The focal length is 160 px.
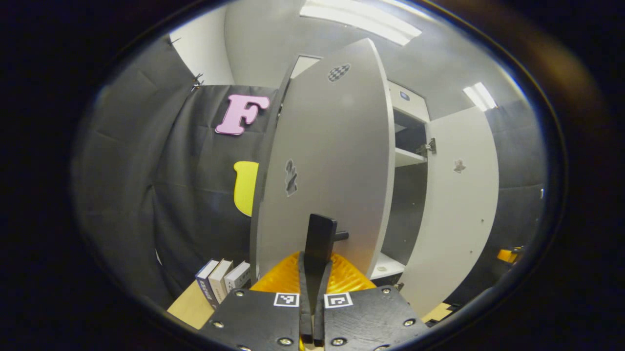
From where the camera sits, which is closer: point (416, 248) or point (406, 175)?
point (416, 248)

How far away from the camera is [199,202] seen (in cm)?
30.1

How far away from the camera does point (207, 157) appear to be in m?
0.322

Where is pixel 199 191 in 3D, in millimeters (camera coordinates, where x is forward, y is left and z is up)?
(305, 272, -38)

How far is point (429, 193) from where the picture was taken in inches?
7.22

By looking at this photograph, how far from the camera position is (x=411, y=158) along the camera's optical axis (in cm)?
18.5

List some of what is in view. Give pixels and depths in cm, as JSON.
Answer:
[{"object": "shoe cabinet", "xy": [407, 146], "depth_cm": 23.7}]

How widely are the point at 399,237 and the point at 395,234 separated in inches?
0.47

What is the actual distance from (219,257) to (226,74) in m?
1.162

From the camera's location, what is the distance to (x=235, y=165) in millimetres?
341

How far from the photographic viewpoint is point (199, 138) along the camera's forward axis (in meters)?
0.317

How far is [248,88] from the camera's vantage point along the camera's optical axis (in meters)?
0.387

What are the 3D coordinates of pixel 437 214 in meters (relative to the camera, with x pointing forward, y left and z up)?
(0.160, -0.176, -0.058)

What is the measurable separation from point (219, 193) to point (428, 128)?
44.7cm

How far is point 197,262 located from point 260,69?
124.2 cm

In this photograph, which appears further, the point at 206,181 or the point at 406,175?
the point at 206,181

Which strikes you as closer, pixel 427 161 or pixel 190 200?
pixel 427 161

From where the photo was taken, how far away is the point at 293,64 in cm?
16.1
